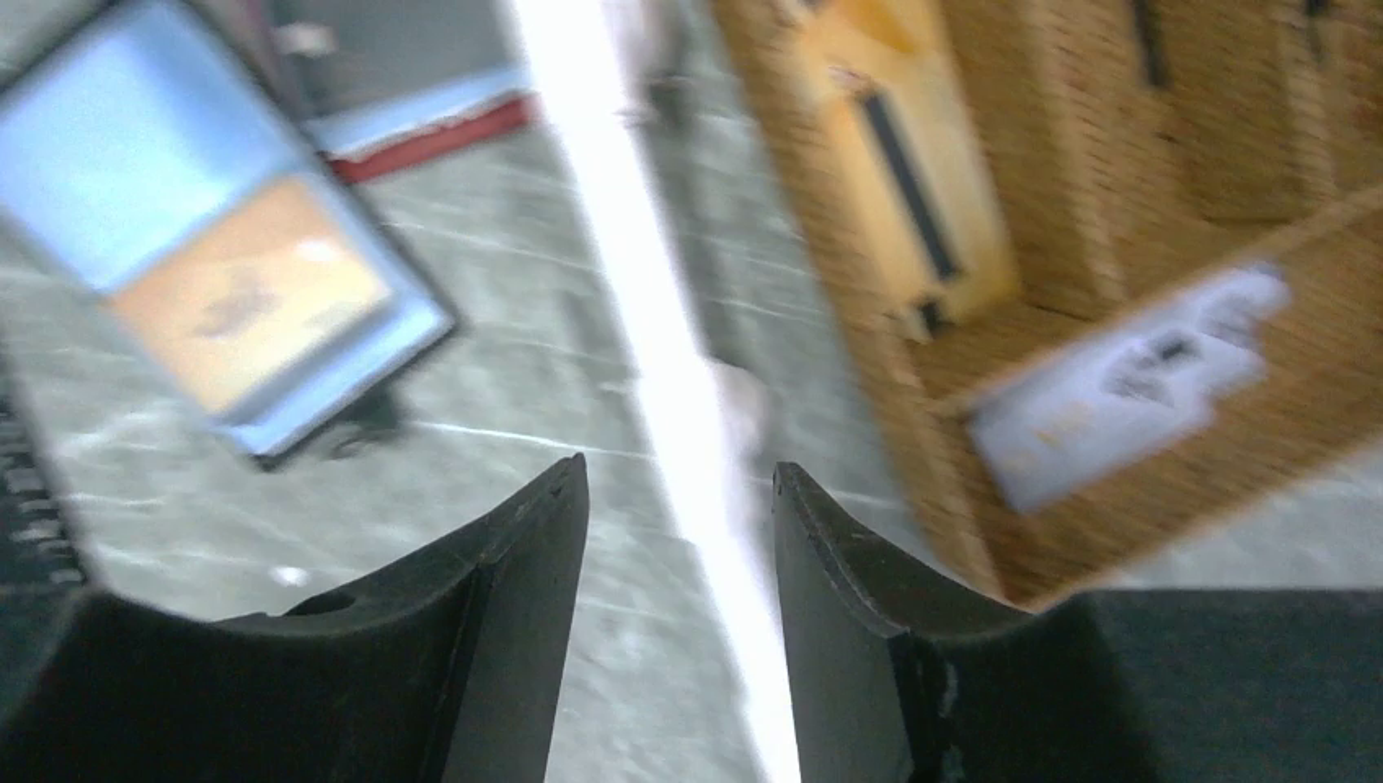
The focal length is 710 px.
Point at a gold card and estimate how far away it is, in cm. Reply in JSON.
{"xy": [266, 286], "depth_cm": 25.9}
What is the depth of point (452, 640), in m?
0.070
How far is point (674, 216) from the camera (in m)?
0.285
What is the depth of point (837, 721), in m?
0.075
